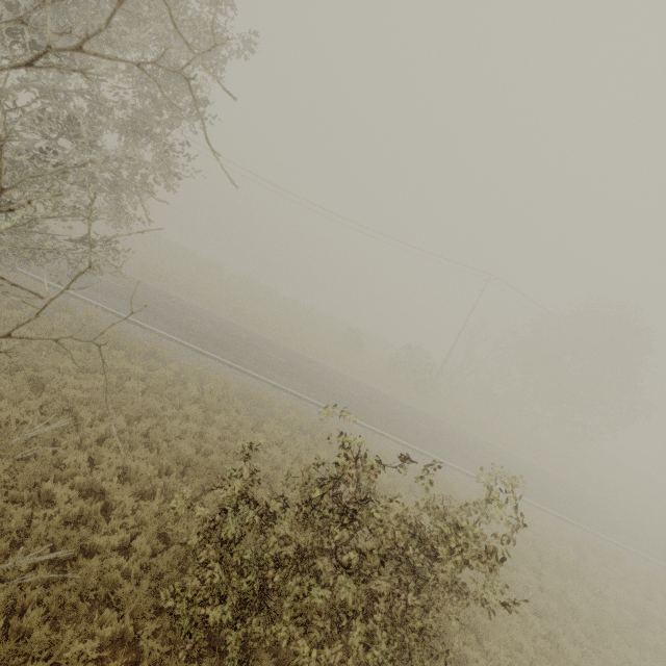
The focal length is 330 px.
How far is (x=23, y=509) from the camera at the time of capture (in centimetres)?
635

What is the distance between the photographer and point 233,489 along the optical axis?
18.8 ft

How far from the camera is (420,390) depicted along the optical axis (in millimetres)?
30578

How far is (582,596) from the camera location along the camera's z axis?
40.2ft

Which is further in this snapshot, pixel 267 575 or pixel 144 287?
pixel 144 287

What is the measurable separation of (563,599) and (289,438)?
1043 cm

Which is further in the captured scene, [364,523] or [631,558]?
[631,558]

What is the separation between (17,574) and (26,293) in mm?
12680

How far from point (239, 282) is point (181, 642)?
33.1 metres

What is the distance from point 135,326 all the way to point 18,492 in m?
10.7

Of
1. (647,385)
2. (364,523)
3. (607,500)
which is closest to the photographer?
(364,523)

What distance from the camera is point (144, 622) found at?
5660 mm

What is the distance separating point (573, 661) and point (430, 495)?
810 centimetres

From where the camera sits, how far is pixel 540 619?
1015 centimetres

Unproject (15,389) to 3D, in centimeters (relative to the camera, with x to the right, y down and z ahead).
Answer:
(-860, 153, 901)

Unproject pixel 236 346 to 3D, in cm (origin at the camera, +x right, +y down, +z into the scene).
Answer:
(-560, 76, 1936)

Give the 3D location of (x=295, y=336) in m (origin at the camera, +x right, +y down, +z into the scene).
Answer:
(-3.18, 0.30, 27.86)

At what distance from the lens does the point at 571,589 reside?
1252 cm

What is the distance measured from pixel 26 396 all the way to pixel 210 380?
235 inches

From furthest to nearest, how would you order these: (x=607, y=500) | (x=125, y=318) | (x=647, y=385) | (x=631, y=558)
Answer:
(x=647, y=385)
(x=607, y=500)
(x=631, y=558)
(x=125, y=318)

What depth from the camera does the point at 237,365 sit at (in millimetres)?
17109

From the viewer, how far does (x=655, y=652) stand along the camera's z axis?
11031 millimetres

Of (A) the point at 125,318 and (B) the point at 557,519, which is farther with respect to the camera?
(B) the point at 557,519
